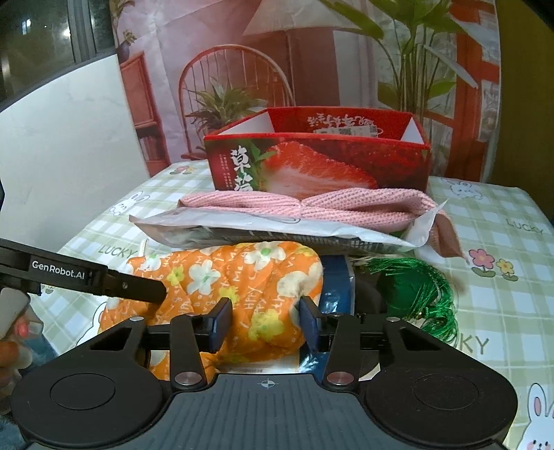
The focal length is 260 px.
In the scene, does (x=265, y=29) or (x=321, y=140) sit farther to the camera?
(x=265, y=29)

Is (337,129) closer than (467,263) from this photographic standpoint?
No

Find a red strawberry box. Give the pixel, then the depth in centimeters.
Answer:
(319, 166), 31.1 centimeters

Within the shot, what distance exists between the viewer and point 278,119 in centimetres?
52.0

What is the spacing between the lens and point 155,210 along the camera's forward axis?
1.615ft

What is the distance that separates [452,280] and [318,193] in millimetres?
206

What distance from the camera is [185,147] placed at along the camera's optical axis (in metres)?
0.872

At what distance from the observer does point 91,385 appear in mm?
45

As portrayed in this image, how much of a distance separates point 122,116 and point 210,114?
576 millimetres

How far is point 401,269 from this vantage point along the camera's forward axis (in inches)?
8.30

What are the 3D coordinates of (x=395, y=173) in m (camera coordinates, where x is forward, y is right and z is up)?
(0.271, 0.151, 0.081)

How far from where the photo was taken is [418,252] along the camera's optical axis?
295 mm

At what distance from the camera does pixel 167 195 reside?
0.542 m

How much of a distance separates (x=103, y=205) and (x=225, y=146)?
1048 mm

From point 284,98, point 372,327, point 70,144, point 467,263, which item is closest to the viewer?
point 372,327

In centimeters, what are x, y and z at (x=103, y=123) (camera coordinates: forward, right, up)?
(93.6, -76.3, 55.1)

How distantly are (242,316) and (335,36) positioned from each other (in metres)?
0.617

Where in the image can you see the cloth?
[225, 277]

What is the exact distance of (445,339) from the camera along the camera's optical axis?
192 millimetres
